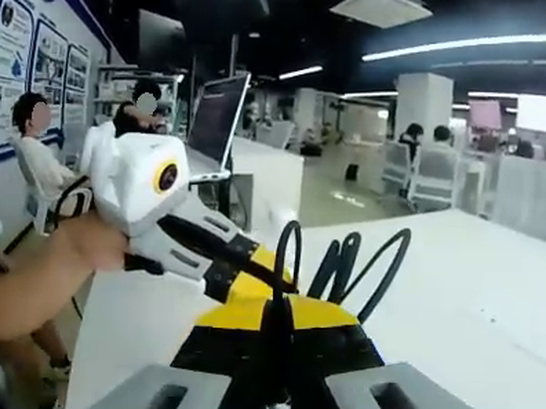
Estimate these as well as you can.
Can you measure the spot at pixel (461,64) to the spot at pixel (99,324) (m)? Round it. Answer in JSON.
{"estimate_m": 5.8}
Is the gap between the camera and the spot at pixel (436,198) smaller than 5.5 m? Answer in JSON.
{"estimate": true}
Which one's nearer, the spot at pixel (298,55) or the spot at pixel (72,127)? Answer in JSON.
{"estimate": "spot at pixel (72,127)"}
Which is farther away in this picture, the spot at pixel (439,380) or the spot at pixel (461,64)? Answer in JSON.
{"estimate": "spot at pixel (461,64)"}
Say the depth of the spot at pixel (142,353). Give it in m. Round it. Answer in JSON.
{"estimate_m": 0.3}
Give an estimate of the distance between the spot at pixel (142,353) and the spot at pixel (298,55). Give it in m. Round it. Answer in JSON.
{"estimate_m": 5.4}
